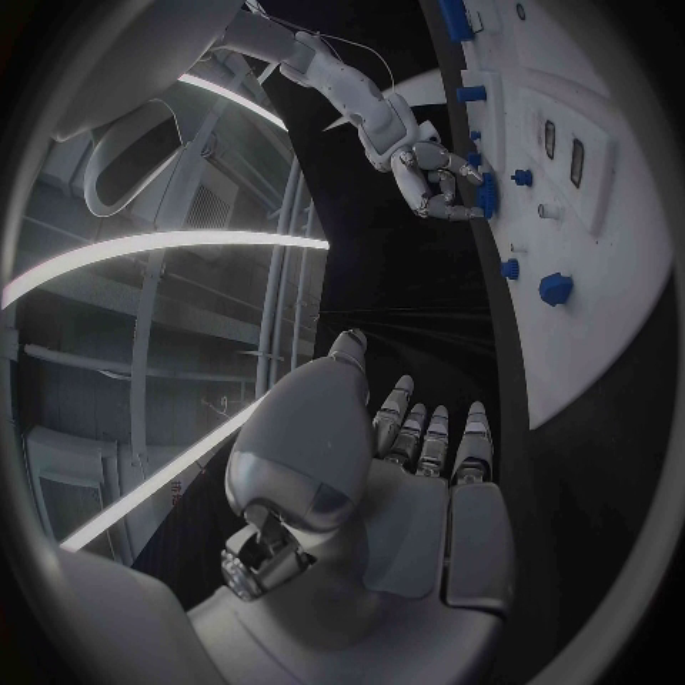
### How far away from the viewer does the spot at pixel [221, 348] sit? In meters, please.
1.97

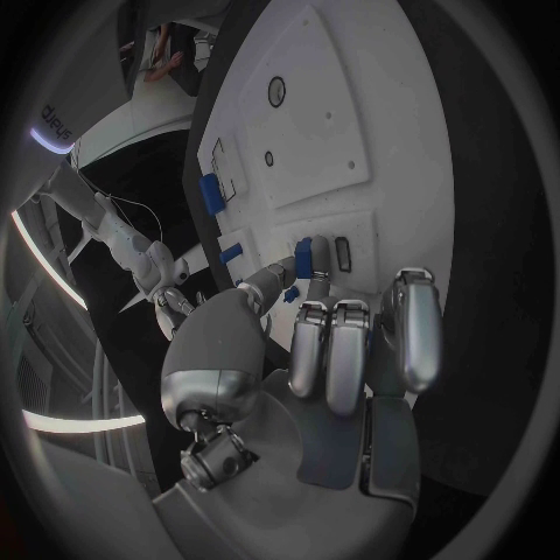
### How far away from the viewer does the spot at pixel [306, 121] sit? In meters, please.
0.08

